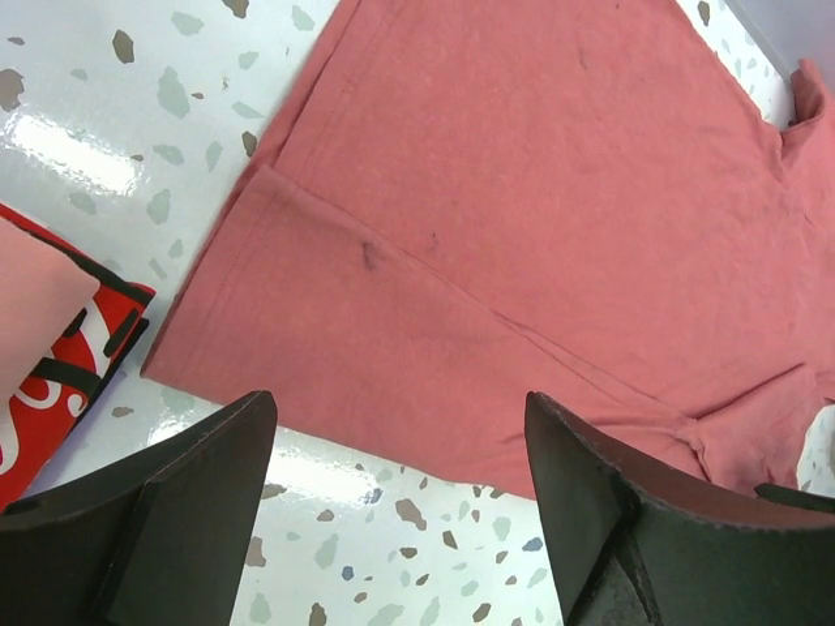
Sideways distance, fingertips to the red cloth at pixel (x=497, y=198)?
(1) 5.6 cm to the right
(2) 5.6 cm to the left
1
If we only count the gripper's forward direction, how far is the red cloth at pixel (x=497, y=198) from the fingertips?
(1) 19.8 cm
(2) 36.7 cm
1
